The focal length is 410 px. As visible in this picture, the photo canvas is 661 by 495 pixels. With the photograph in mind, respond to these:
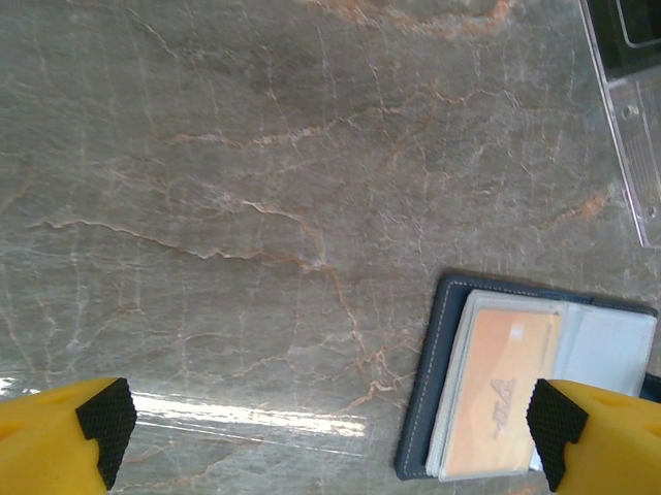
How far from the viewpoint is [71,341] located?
0.14 metres

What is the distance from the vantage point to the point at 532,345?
20.6cm

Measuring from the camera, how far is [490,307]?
0.19 meters

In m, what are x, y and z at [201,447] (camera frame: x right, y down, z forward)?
(-0.051, 0.082, 0.166)

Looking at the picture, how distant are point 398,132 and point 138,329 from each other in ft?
0.42

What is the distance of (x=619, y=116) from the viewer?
212 millimetres

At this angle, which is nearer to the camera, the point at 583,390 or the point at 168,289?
the point at 583,390

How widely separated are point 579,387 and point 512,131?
142 millimetres

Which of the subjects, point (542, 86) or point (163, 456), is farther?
point (542, 86)

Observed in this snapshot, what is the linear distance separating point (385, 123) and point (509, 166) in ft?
0.23

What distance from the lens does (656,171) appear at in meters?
0.23

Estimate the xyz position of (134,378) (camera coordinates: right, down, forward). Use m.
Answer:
(-0.072, 0.049, 0.152)

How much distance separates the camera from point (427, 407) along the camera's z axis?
0.20 meters

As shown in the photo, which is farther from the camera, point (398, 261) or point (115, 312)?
point (398, 261)

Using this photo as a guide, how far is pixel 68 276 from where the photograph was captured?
139 millimetres

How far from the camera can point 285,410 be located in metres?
0.18

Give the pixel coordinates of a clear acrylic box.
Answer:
[632, 144]

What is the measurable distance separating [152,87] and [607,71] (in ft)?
0.70
